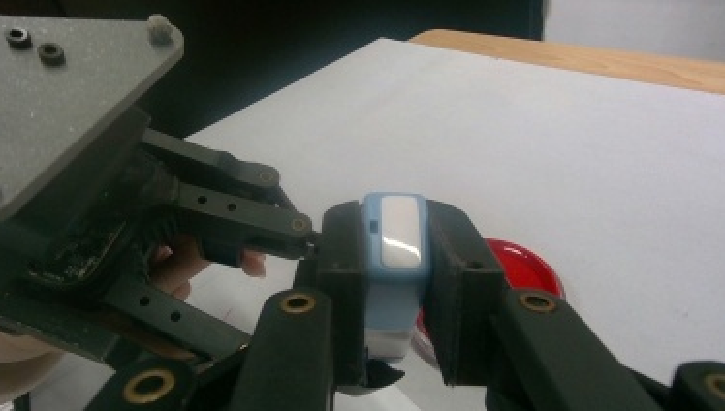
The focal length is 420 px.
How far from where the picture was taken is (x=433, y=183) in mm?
320

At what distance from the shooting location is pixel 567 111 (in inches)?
13.96

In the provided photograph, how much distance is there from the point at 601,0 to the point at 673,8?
208mm

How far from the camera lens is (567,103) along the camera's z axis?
0.36 m

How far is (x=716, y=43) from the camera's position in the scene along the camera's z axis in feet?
4.25

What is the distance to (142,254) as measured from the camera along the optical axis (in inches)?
5.31

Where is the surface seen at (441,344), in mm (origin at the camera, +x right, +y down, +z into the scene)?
(15, 27, 82)

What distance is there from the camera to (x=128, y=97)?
0.09 m

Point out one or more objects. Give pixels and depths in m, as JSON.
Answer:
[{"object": "small blue-and-white block", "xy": [394, 245], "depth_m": 0.089}]

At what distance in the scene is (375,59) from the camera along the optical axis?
1.767 ft

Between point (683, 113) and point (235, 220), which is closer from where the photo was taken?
point (235, 220)

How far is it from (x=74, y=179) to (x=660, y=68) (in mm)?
487

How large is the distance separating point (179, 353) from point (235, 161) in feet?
0.21

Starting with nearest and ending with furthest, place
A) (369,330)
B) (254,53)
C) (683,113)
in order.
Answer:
(369,330), (683,113), (254,53)

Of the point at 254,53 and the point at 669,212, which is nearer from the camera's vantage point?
the point at 669,212

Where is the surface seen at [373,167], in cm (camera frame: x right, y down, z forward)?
(0.9, -3.2, 35.5)

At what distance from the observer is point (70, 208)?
0.340ft
